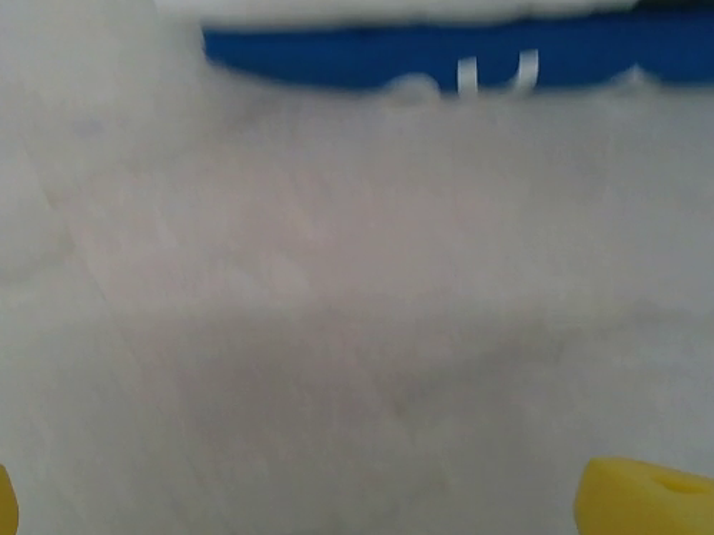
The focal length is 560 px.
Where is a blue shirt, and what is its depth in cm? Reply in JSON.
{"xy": [306, 56], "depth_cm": 20.0}
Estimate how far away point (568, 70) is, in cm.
20.4
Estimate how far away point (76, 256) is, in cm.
18.7
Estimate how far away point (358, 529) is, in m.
0.145
